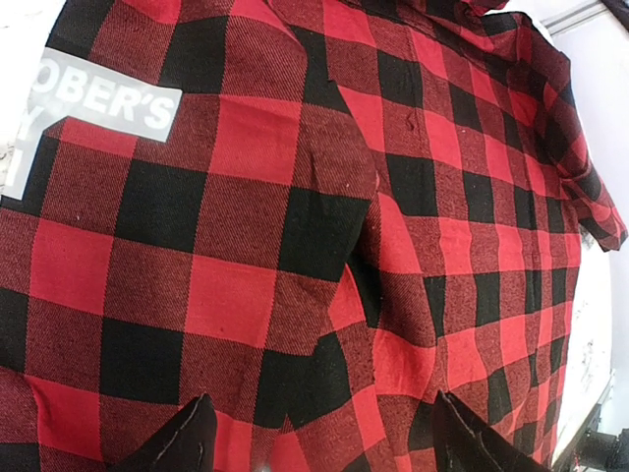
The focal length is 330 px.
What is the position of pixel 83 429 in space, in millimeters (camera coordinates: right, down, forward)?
(-107, 84, 106)

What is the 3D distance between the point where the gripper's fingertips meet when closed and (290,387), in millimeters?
50

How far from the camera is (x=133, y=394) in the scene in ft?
0.400

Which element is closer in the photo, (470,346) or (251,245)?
(251,245)

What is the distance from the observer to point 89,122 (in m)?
0.124

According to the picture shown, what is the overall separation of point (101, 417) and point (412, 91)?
0.889ft

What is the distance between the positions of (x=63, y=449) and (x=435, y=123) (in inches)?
11.82

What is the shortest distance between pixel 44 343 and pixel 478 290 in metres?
0.268

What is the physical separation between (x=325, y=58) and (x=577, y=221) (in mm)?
383

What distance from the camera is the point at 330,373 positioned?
15.4 cm

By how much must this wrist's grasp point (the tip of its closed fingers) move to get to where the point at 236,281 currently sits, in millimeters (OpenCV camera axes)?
(-37, -36, 46)

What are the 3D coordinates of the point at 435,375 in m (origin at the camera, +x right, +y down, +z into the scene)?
(0.068, 0.078, 0.177)

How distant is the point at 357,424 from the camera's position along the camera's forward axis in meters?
0.161

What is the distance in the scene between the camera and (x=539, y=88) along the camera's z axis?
0.883 ft

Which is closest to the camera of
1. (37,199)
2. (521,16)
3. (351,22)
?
(37,199)

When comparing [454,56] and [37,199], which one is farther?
[454,56]

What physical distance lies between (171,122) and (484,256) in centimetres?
22.9

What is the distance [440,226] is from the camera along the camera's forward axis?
0.696 feet

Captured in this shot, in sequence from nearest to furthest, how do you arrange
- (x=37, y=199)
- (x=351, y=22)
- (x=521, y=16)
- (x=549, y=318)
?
(x=37, y=199) < (x=351, y=22) < (x=521, y=16) < (x=549, y=318)

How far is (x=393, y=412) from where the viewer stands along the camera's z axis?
0.592 ft

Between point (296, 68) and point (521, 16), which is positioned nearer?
point (296, 68)

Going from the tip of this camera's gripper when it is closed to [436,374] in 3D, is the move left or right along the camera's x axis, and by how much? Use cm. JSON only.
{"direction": "right", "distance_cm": 6.8}

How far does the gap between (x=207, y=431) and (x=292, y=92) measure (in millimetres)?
128

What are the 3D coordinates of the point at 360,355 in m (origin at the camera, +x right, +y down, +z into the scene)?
(0.021, 0.059, 0.166)

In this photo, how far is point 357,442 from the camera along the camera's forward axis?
159 millimetres

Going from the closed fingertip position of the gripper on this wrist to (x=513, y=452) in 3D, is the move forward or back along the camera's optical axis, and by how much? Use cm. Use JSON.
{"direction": "back", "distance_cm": 3.8}

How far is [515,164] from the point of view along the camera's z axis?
0.277 meters
